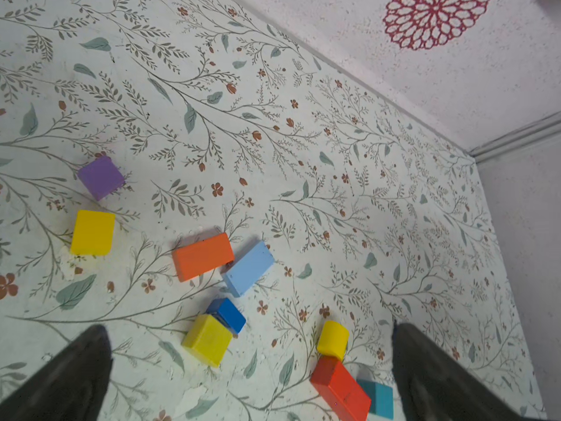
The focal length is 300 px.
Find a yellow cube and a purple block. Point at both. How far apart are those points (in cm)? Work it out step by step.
Yellow cube: pixel (206, 340), depth ~ 26.7 cm
Purple block: pixel (100, 175), depth ~ 28.5 cm
Offset in the image plane ~ 17.2 cm
Depth offset = 28.5 - 26.7 = 1.8 cm
Straight-line distance = sqrt(offset in the image plane**2 + depth offset**2) = sqrt(17.2**2 + 1.8**2) = 17.3 cm
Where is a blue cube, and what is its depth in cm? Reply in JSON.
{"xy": [221, 308], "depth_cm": 28.4}
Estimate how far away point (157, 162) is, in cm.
33.5
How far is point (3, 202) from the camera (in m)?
0.251
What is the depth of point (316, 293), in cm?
38.3
